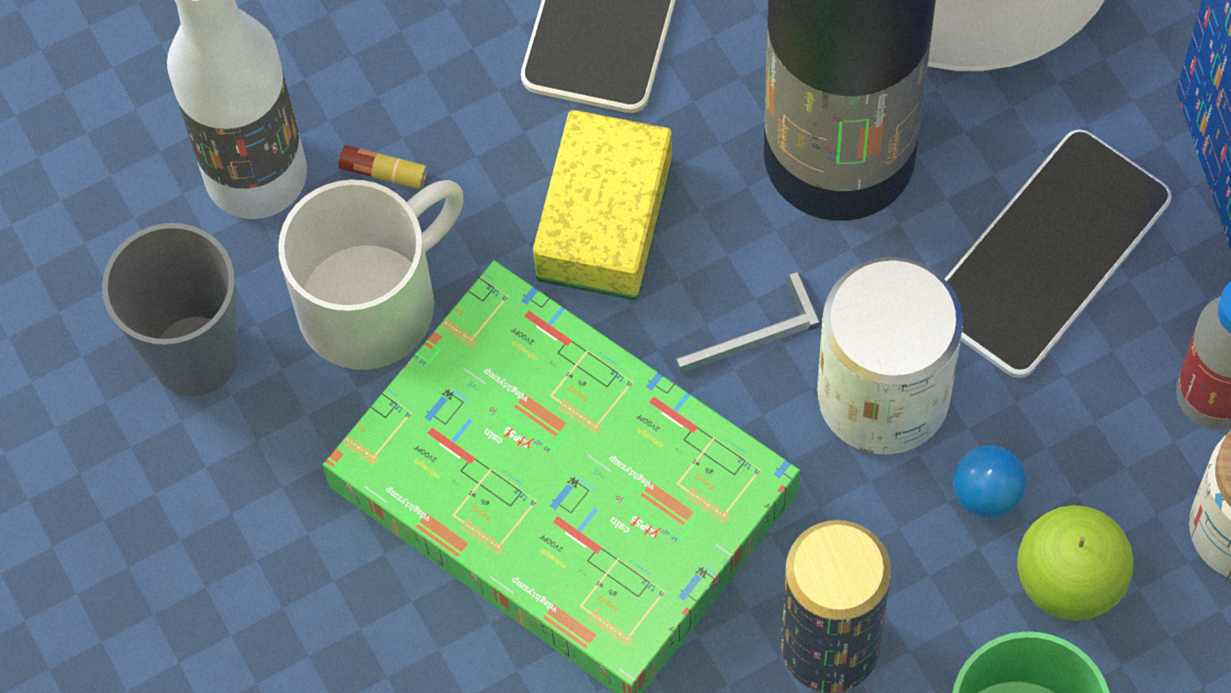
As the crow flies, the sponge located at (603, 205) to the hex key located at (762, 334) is 0.1 m.
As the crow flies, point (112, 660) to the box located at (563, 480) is 0.3 m.
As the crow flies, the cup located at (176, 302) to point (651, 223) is 0.3 m.
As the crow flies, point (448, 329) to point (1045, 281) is 0.3 m.
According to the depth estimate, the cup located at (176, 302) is 1.8 m from the camera.
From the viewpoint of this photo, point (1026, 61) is 1.9 m away.
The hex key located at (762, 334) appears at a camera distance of 1.8 m.
